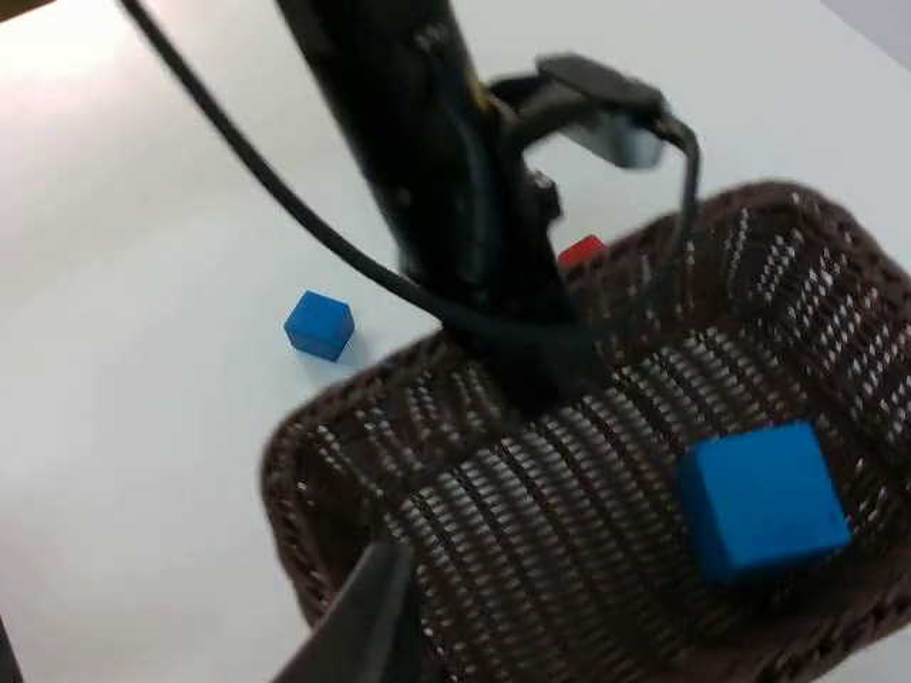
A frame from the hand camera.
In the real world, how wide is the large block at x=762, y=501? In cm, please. 7.3 cm
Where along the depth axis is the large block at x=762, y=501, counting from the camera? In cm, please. 41.3 cm
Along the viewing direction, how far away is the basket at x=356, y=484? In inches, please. 17.6 in
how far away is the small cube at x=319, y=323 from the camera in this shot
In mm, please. 513 mm
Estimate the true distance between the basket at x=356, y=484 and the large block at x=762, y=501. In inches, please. 7.8 in
